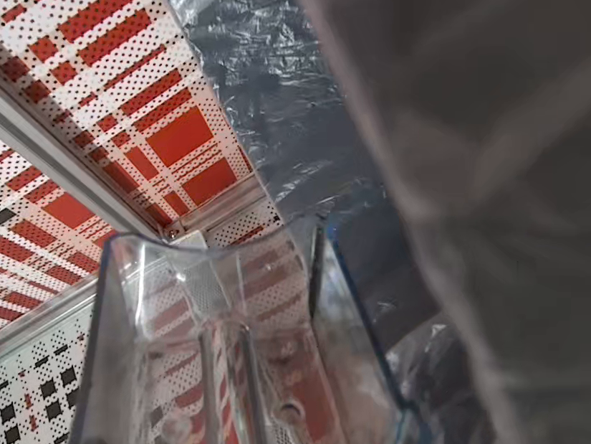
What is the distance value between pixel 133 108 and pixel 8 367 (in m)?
0.464

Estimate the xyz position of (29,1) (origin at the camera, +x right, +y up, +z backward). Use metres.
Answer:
(-0.211, 0.163, -0.352)

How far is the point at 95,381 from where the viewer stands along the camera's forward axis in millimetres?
89

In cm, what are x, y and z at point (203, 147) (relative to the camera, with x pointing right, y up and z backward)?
(-12.2, 9.2, -61.7)

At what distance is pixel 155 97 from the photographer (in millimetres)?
506

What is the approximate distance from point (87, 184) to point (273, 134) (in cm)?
33.8

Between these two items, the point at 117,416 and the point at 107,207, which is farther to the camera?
the point at 107,207

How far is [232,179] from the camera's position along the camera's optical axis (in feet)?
2.348

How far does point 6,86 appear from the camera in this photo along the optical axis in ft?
1.245

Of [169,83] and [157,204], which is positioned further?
[157,204]

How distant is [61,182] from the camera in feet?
1.550

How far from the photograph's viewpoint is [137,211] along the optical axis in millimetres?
624

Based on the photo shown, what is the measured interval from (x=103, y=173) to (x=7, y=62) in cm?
18.4

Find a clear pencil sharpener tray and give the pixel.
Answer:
[240, 413]

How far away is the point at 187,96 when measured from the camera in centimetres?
53.4

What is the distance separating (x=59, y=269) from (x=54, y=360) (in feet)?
0.470

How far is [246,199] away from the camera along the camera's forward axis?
2.351 ft
